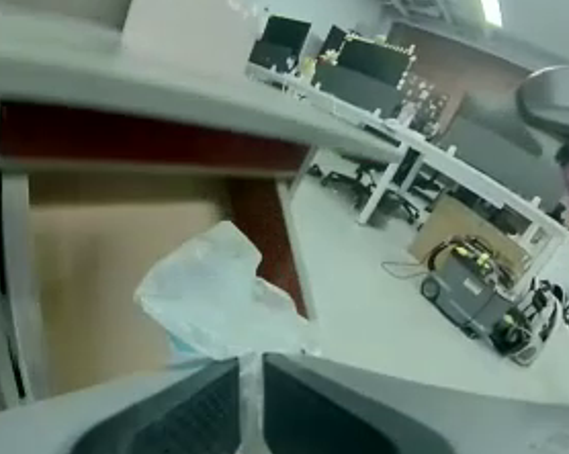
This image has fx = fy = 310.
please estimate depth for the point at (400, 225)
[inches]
111.0 inches
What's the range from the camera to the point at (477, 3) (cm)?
333.5 centimeters
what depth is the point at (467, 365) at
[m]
1.419 meters
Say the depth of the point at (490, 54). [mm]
3799 millimeters
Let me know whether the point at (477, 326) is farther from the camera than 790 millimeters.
yes
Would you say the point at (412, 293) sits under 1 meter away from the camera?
no
